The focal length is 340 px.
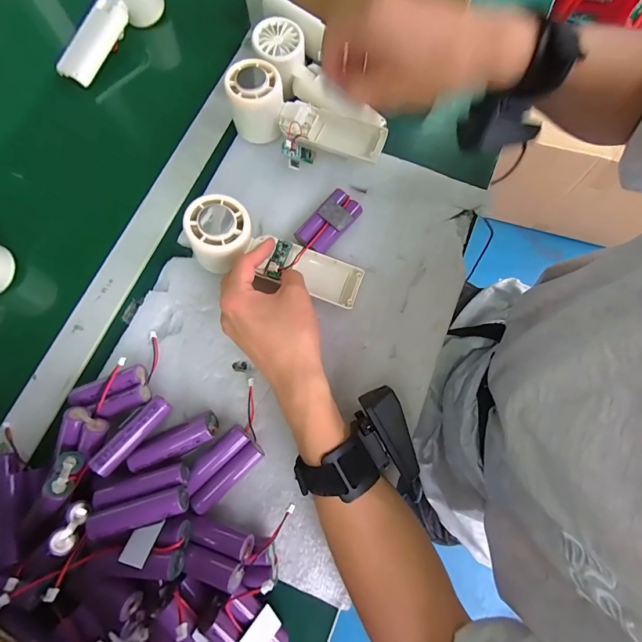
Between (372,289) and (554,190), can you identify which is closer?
(372,289)

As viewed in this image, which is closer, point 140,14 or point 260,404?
point 260,404

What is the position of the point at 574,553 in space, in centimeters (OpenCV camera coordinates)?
(15.1, 13.9, 20.4)

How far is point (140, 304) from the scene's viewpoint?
34.2 centimetres

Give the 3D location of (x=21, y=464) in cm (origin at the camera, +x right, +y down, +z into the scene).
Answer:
(-25.5, 12.2, 29.2)

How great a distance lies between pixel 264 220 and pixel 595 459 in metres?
0.333

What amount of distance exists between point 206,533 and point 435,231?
1.103 feet

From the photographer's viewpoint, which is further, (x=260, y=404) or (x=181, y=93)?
(x=181, y=93)

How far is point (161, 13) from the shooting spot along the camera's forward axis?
440mm

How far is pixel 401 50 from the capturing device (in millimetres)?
242

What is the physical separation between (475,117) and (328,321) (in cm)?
20.7

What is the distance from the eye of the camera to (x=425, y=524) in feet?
1.522

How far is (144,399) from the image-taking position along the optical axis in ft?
0.945

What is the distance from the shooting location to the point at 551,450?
22.0 cm

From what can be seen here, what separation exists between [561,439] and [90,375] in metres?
0.379

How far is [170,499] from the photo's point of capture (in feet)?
0.800

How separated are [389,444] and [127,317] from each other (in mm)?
273

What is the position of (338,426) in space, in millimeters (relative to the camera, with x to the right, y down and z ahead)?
(12, 75, 244)

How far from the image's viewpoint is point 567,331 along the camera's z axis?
0.871 feet

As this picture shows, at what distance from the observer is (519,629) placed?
0.230 meters

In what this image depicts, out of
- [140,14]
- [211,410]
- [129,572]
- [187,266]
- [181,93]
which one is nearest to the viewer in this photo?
[129,572]

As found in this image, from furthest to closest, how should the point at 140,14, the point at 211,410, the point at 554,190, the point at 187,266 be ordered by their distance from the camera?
1. the point at 554,190
2. the point at 140,14
3. the point at 187,266
4. the point at 211,410

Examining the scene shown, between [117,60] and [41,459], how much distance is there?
0.477 metres
